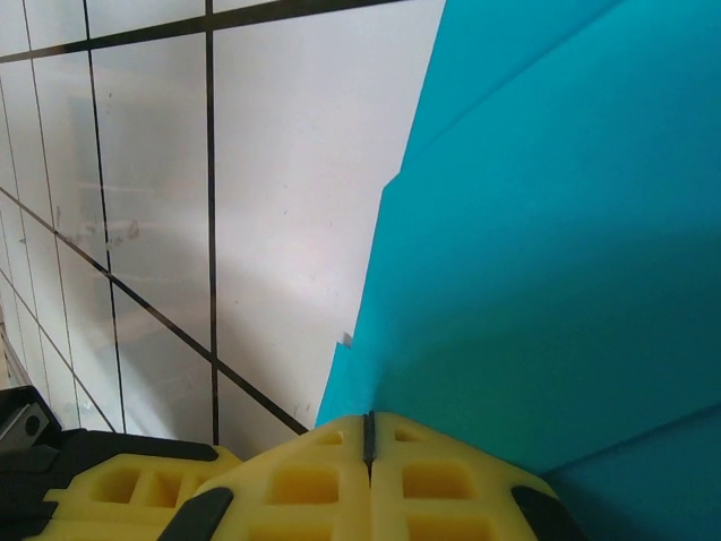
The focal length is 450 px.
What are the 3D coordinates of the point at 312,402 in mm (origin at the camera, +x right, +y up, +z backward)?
(-12, -33, -112)

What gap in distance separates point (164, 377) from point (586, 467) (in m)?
0.165

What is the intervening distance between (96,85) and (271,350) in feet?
0.471

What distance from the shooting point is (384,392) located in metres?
0.090

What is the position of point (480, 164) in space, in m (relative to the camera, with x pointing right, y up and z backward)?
(0.018, 0.016, -0.067)

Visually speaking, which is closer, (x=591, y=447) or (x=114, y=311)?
(x=591, y=447)

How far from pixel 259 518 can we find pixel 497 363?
4.1 cm

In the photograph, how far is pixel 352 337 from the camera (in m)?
0.098

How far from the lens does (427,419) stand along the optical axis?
8.2 cm

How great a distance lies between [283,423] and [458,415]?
0.063 m

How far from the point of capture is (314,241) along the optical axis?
102mm

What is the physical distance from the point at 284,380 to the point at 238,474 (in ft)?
0.175

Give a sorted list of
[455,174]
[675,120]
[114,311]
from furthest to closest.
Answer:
[114,311]
[455,174]
[675,120]

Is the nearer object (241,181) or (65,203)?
(241,181)

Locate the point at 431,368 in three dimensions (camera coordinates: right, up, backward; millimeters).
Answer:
(13, -18, -80)

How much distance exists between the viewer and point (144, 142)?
6.24 inches

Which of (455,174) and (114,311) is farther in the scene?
(114,311)

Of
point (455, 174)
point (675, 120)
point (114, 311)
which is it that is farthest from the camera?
point (114, 311)

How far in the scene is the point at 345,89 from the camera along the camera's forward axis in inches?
3.44

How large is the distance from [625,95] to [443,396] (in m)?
0.053

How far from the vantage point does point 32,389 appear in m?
0.146

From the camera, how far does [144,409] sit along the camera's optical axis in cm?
20.9

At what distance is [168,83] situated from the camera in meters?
0.139
